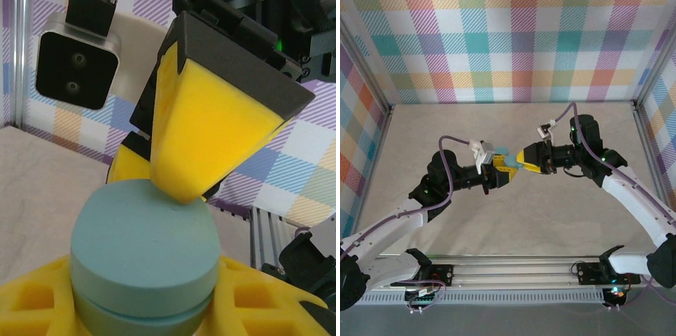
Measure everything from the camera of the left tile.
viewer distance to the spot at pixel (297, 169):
0.696 metres
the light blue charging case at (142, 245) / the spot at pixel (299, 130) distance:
0.675 metres
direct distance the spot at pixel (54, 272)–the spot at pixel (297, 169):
0.713 metres
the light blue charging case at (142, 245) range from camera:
0.065 metres
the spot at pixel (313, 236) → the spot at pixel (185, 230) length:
0.408 metres
